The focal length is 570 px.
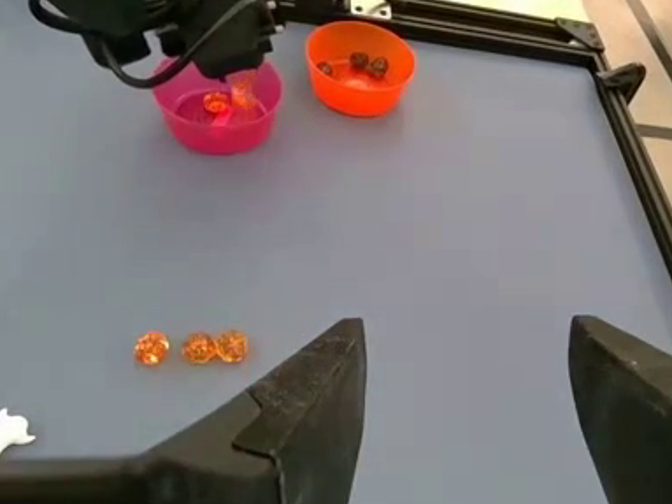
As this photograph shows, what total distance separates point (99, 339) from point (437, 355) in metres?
0.254

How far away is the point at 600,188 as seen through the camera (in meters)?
0.595

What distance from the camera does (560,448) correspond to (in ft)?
1.381

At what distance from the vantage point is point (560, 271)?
1.712ft

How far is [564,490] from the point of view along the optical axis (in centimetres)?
40.2

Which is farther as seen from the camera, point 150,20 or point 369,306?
point 369,306

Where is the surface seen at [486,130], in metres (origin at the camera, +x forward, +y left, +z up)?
(0.628, -0.171, 0.137)

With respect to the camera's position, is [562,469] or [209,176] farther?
[209,176]

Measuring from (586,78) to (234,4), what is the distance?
0.519 m

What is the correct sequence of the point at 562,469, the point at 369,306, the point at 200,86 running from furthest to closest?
1. the point at 200,86
2. the point at 369,306
3. the point at 562,469

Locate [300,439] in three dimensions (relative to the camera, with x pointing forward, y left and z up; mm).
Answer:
(68, 4, -22)

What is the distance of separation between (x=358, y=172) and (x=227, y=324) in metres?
0.204

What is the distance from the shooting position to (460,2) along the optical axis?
2.528 ft

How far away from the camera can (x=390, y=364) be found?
448 mm

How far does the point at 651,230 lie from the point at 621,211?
0.121 ft

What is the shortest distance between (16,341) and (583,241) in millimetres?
491

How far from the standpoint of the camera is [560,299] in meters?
0.502

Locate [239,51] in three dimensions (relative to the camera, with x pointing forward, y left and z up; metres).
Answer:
(0.400, 0.064, 0.136)

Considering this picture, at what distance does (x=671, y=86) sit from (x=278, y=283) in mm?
2396

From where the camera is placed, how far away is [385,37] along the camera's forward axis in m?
0.636

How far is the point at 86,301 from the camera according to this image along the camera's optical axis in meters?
0.452

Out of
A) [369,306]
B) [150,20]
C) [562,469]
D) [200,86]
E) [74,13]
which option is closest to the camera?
[74,13]
